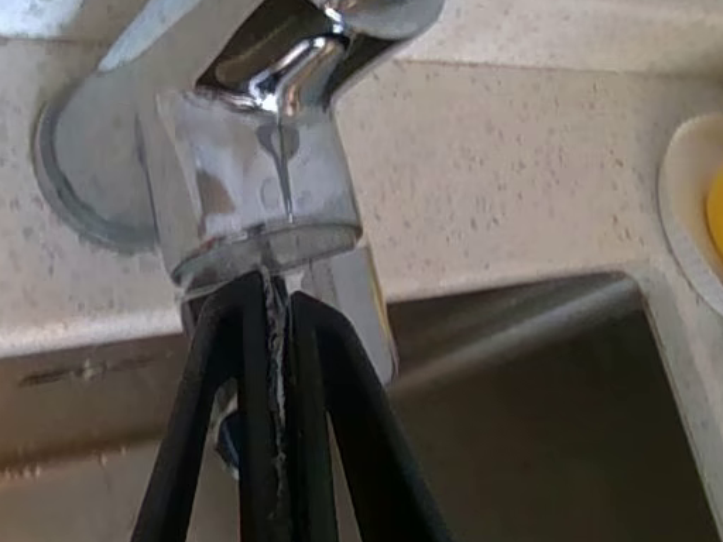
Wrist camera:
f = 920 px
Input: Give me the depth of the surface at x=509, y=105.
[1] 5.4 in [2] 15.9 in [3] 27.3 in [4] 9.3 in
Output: [2]
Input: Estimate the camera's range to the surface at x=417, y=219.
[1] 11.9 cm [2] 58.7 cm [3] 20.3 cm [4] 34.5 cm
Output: [4]
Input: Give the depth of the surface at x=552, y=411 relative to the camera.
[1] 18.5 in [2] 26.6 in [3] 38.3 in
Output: [1]
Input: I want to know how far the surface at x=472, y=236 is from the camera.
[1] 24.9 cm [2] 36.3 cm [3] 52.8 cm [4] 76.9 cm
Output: [2]
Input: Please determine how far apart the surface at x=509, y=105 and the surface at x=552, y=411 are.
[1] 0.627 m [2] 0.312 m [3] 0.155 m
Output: [3]
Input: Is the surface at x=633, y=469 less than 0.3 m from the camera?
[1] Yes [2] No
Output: [2]
